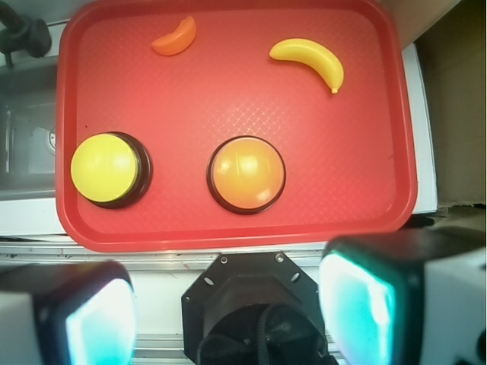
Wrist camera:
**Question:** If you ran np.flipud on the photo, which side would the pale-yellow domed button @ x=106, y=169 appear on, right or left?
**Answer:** left

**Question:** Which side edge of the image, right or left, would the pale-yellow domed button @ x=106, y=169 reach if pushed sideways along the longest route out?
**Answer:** right

